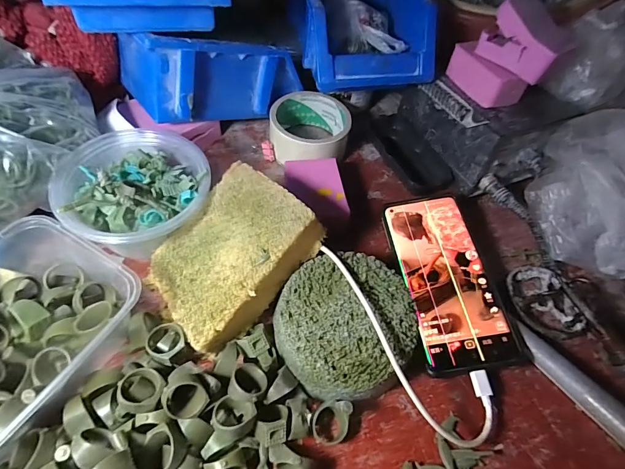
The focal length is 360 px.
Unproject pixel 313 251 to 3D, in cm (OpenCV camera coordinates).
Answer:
(0.1, 1.4, 28.9)

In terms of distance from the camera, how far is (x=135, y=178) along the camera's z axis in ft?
0.96

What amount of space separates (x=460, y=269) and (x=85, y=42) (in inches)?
15.81

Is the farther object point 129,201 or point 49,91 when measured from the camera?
point 49,91

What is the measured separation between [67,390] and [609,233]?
1.479ft

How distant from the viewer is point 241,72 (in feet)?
1.19

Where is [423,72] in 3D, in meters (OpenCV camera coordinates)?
(0.112, -0.162, 0.359)

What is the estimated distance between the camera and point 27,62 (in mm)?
316

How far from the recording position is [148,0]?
0.838ft

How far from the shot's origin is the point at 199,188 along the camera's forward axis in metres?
0.29

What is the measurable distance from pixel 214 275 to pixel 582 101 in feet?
1.26

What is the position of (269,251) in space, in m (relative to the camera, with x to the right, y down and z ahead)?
(-0.031, 0.013, 0.259)

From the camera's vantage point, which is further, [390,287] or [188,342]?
[390,287]

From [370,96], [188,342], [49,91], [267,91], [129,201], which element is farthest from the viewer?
[370,96]

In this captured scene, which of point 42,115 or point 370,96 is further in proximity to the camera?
point 370,96

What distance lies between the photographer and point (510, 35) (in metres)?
0.32

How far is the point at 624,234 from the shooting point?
1.054ft

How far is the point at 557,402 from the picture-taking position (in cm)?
28.1

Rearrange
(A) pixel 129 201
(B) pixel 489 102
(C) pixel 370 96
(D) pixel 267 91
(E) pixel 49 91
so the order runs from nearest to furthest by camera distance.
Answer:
(A) pixel 129 201 → (E) pixel 49 91 → (B) pixel 489 102 → (D) pixel 267 91 → (C) pixel 370 96

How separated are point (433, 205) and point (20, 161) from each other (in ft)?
1.11

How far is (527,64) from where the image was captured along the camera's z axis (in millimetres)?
315

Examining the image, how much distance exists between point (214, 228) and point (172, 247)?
38 mm

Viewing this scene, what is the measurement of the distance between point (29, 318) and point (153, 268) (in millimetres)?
81
